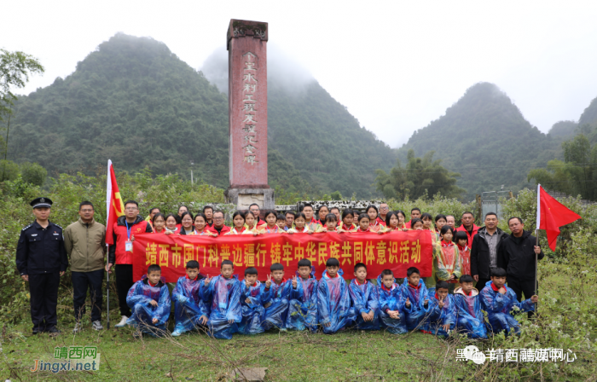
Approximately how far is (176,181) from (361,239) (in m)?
6.27

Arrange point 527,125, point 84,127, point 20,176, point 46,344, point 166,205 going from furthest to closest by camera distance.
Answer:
point 527,125
point 84,127
point 20,176
point 166,205
point 46,344

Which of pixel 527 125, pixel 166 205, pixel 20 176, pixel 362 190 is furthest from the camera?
pixel 527 125

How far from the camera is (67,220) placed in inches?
243

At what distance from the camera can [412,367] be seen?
3.59 m

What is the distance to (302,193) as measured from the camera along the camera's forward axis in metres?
30.2

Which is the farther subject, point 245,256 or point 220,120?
point 220,120

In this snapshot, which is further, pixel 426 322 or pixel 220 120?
pixel 220 120

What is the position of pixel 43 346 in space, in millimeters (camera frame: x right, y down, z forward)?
(-2889, 1766, 4137)

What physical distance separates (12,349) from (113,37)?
49.9 m

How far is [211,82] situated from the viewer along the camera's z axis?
6081 centimetres

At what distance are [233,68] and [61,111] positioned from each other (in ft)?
97.6

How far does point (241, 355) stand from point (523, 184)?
40561 millimetres

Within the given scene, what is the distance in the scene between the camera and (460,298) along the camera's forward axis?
440 cm

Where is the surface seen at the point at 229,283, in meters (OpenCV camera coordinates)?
(-0.86, 1.16, 4.55)

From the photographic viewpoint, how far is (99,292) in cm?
479

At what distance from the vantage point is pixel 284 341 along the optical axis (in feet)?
13.7

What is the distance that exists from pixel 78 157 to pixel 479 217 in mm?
28545

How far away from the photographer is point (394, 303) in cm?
456

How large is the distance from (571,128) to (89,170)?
2514 inches

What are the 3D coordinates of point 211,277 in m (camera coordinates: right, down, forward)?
(-1.16, 1.15, 4.86)

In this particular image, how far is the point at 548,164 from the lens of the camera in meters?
27.8

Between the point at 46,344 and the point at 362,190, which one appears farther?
the point at 362,190
